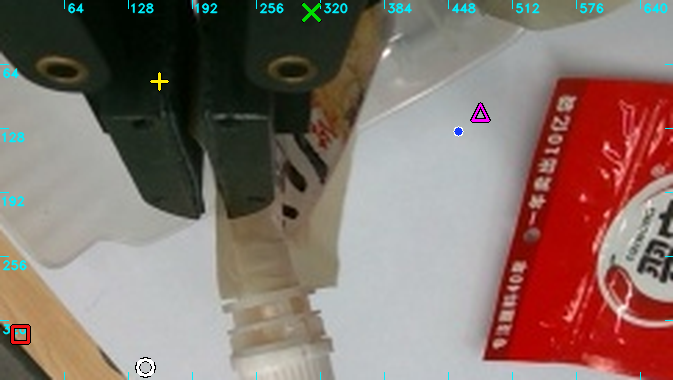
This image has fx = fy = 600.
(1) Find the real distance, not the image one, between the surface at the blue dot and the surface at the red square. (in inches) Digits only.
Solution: 14.1
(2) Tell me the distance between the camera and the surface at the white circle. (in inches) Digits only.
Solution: 15.6
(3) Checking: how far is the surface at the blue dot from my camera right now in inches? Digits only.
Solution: 11.5
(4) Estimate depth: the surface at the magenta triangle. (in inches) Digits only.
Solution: 11.2
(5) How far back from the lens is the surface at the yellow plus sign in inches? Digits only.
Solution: 2.9
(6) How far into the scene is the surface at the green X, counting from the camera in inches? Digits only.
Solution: 2.4
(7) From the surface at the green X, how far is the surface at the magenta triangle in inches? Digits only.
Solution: 9.3
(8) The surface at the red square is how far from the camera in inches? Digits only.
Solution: 17.0
